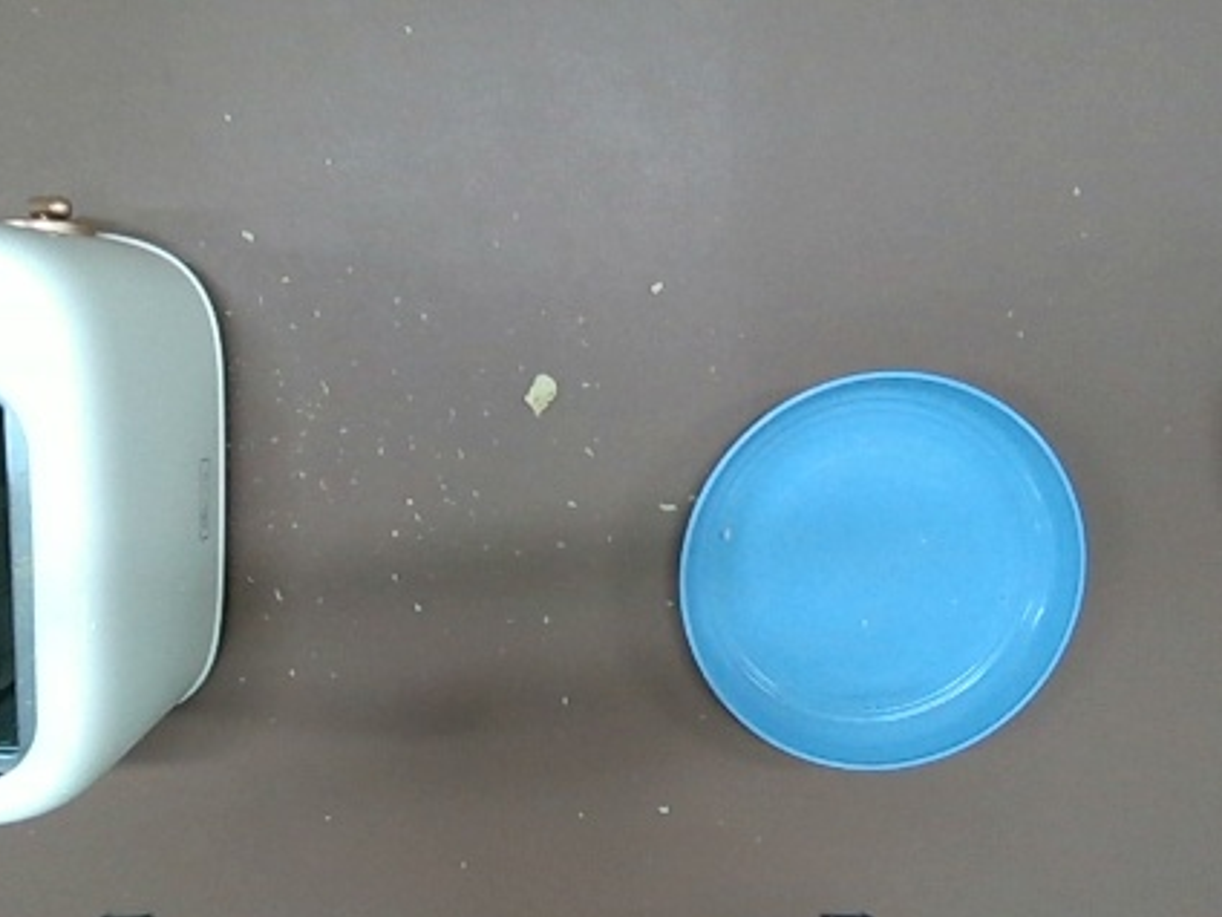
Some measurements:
Query: Would a gripper starting at the right edge of the image have more or less risk of hitting the toaster than one at the left edge?
[A] less [B] more
Result: A
Query: Does hugging the right side of the frame give less or more clearance from the blue plate at column 883, row 549 than hugging the left side?
[A] less [B] more
Result: A
